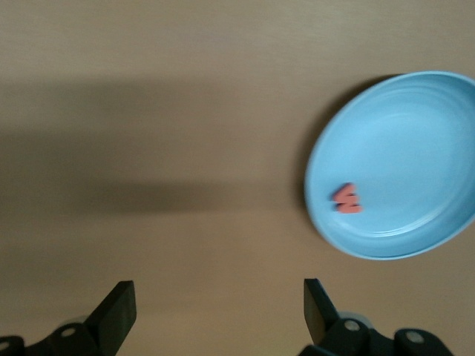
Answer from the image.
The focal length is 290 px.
open gripper how much for the red letter (inches)?
Best guess: 0.9 in.
Measure the straight-line distance from the red letter at (346, 197) to the blue plate at (396, 167). (in inches)
roughly 2.4 in
